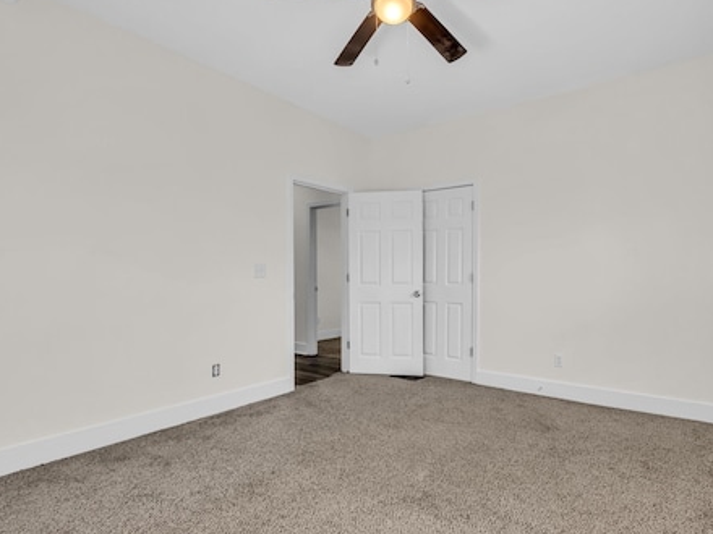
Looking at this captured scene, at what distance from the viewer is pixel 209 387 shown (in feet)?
11.8

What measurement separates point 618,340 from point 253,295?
3.14 meters

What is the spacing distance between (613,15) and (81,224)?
3630 millimetres

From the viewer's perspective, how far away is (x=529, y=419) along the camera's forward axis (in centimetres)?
328

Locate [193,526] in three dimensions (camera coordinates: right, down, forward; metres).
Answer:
(-0.72, 1.16, 2.00)

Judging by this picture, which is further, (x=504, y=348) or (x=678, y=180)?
(x=504, y=348)

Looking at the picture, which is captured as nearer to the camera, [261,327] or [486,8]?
[486,8]

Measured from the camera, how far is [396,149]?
16.6 ft

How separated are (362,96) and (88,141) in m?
2.24

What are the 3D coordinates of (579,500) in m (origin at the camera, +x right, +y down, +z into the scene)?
(1.10, 1.16, 2.10)

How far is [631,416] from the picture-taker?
130 inches

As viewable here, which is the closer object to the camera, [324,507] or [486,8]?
[324,507]

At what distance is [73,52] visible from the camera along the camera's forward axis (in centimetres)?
292

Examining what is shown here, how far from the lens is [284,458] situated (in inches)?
107

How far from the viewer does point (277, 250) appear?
4152 millimetres

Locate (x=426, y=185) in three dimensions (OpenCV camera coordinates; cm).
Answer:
(79, -90, 480)

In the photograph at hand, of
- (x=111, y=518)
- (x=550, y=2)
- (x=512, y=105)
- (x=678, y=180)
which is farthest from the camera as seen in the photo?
(x=512, y=105)

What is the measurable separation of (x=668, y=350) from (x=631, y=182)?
1381mm

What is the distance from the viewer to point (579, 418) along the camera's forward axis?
329cm

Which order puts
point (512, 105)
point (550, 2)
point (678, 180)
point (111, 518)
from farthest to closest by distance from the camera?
point (512, 105) → point (678, 180) → point (550, 2) → point (111, 518)

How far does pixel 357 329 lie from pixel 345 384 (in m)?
0.70

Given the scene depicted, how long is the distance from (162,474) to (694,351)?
376cm

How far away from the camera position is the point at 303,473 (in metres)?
2.50
